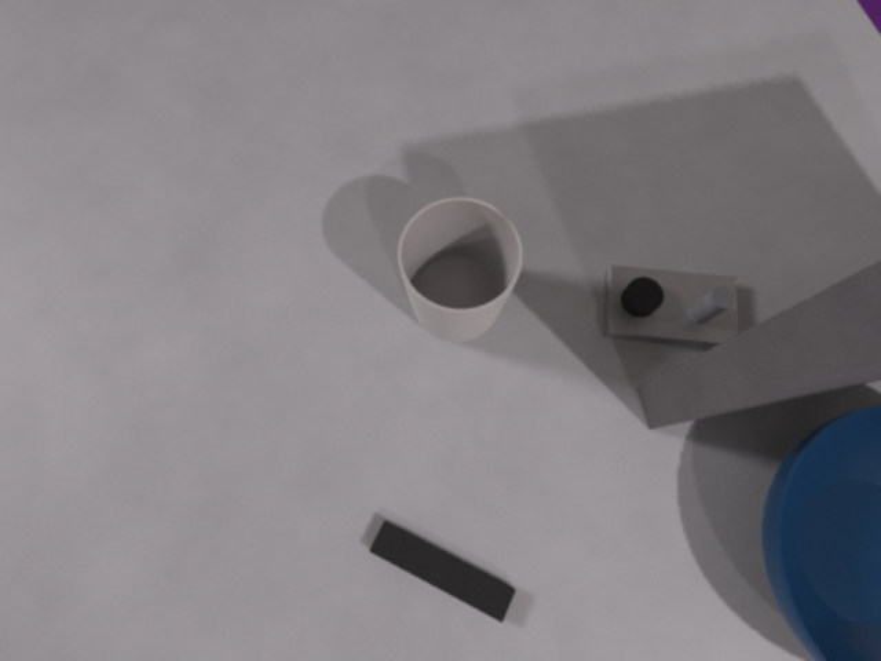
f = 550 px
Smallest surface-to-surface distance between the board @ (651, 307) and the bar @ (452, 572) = 5.5 inches
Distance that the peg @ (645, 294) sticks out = 0.4 inches
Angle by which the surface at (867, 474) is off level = 27°
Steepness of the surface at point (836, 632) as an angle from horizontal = 29°
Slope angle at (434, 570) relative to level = 0°
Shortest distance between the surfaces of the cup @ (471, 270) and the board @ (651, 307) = 2.3 inches
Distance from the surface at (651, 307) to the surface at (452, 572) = 6.8 inches
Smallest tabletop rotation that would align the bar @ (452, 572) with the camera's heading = 64°
